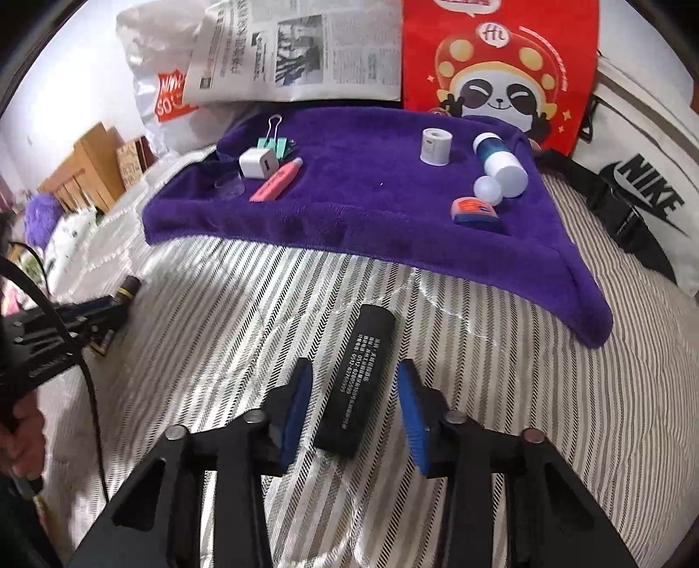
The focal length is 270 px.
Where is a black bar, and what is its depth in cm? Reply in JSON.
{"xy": [361, 376], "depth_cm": 12.5}
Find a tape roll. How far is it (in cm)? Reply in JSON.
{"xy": [436, 147], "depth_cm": 21.7}
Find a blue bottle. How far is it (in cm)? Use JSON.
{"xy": [498, 160], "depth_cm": 18.5}
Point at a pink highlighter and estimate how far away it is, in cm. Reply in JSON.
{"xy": [275, 181], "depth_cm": 21.2}
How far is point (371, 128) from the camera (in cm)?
26.7
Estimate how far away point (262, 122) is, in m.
0.281
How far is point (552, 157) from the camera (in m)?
0.224
